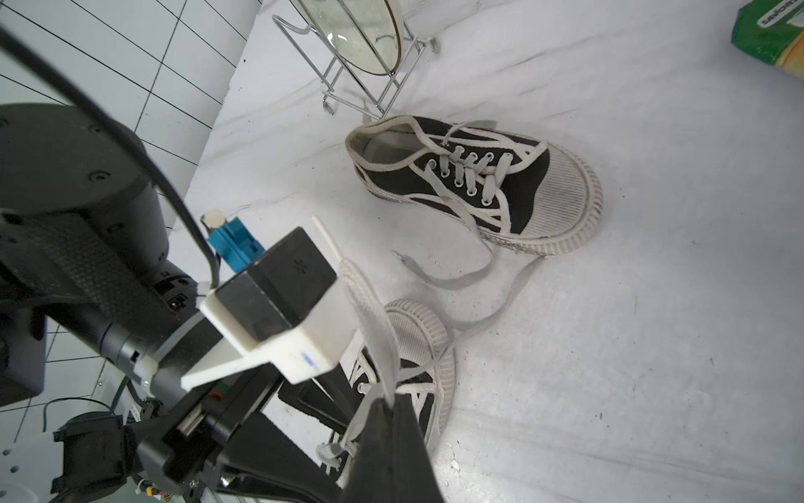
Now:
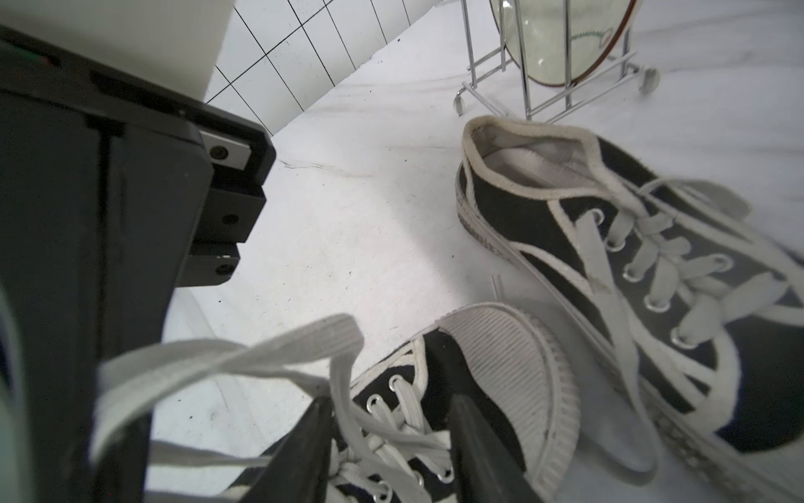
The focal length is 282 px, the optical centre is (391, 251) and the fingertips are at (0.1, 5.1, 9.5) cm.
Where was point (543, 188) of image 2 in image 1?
[403, 158]
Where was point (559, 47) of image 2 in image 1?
[371, 52]
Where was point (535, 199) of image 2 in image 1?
[402, 168]
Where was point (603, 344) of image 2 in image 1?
[462, 221]
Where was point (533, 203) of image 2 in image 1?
[403, 170]
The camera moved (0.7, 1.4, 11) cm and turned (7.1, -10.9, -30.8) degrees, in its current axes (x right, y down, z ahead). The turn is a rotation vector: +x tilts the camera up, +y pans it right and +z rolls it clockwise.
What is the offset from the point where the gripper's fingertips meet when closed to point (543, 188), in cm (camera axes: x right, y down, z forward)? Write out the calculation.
In image 1: (403, 158)
Lens distortion: small, but non-square pixels can throw off triangulation
Depth by eye ≈ 16.2 cm
Right of the camera ≈ 8.8 cm
Down from the camera ≈ -3.4 cm
From the fingertips = (right, down, depth) − fingertips = (8.8, -3.4, 16.2) − (0.1, 5.1, 9.5) = (8.7, -8.5, 6.7) cm
Between the fingers? no
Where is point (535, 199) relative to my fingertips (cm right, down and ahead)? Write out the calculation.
In image 1: (402, 168)
Lens distortion: small, but non-square pixels can throw off triangulation
Depth by eye ≈ 16.0 cm
Right of the camera ≈ 8.2 cm
Down from the camera ≈ -2.7 cm
From the fingertips = (right, down, depth) − fingertips = (8.2, -2.7, 16.0) − (0.1, 5.1, 9.5) = (8.1, -7.8, 6.5) cm
Between the fingers? no
